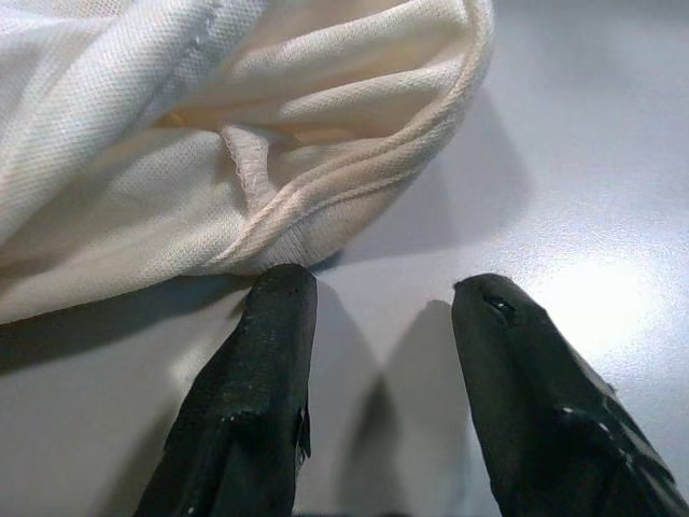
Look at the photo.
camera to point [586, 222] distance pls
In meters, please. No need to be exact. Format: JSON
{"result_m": 0.13}
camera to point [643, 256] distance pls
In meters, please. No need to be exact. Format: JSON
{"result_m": 0.12}
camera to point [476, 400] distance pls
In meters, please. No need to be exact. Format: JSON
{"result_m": 0.09}
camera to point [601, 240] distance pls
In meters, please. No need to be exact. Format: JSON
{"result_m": 0.12}
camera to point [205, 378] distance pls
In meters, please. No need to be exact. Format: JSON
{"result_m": 0.07}
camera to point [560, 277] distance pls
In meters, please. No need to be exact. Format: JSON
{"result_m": 0.12}
